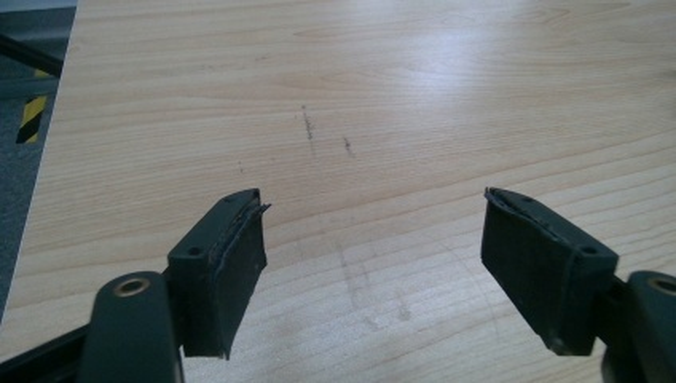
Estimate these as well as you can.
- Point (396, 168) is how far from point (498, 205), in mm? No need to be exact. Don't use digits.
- one hundred twelve millimetres
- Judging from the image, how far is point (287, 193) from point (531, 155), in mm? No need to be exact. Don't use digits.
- one hundred fifty-four millimetres
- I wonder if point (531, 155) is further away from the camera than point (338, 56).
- nope
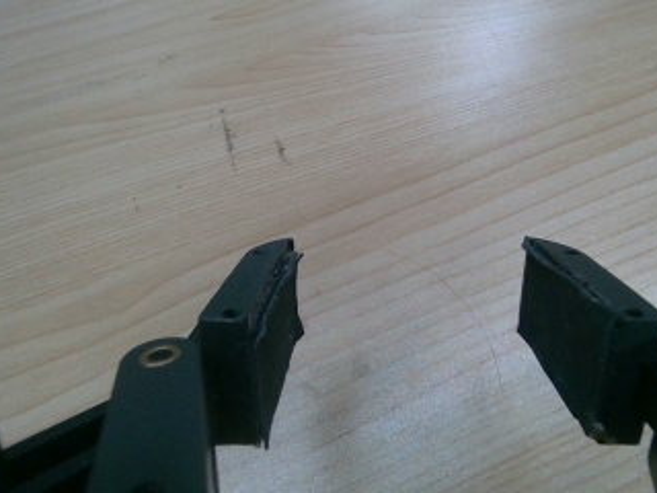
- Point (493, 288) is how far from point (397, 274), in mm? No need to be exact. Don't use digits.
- thirty-three millimetres
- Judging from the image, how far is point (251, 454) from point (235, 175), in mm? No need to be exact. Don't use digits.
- one hundred eleven millimetres
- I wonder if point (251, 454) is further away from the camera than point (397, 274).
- nope
